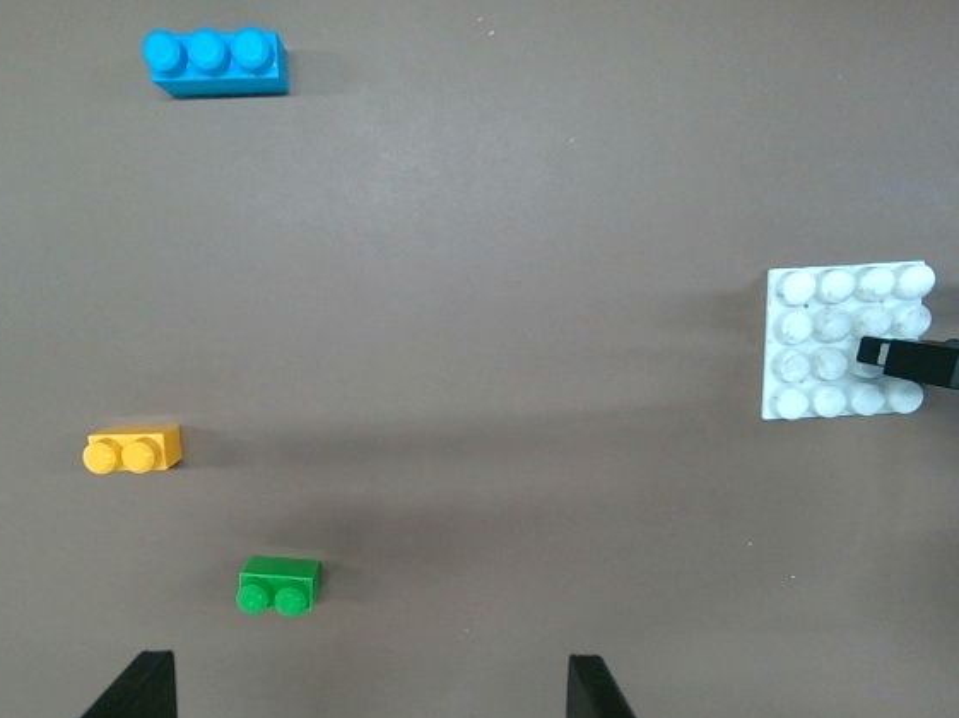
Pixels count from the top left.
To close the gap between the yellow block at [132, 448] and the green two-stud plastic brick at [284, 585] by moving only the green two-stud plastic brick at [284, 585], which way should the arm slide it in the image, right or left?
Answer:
left
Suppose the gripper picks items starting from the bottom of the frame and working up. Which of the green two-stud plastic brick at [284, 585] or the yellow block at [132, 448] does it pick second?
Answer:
the yellow block
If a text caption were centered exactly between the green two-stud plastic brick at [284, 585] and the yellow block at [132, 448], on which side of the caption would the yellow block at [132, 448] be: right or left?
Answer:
left
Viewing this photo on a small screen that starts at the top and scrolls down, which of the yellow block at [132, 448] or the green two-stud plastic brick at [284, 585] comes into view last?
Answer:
the green two-stud plastic brick
